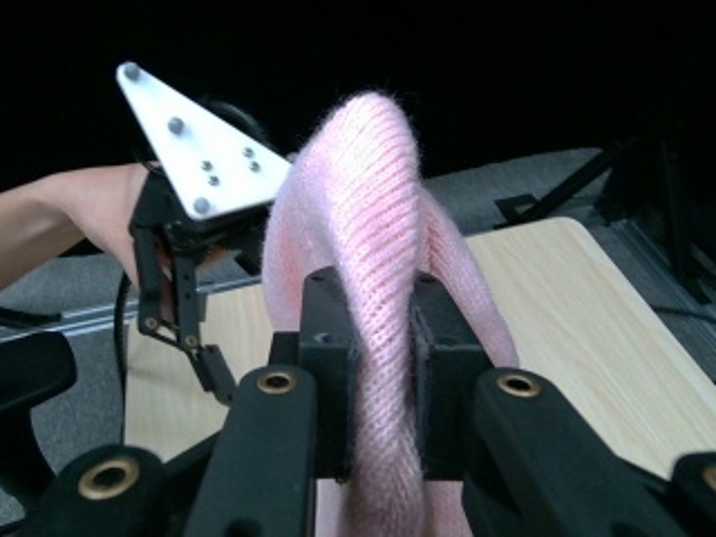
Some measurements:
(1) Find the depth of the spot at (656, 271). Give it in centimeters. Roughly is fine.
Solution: 151 centimeters
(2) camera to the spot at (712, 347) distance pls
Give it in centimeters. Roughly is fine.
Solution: 135 centimeters
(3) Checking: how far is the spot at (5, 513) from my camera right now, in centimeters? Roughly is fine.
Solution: 103 centimeters
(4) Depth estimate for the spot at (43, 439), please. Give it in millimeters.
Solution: 1122 millimeters
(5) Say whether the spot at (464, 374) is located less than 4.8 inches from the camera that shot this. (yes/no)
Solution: Yes
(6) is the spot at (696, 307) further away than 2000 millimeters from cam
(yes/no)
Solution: No
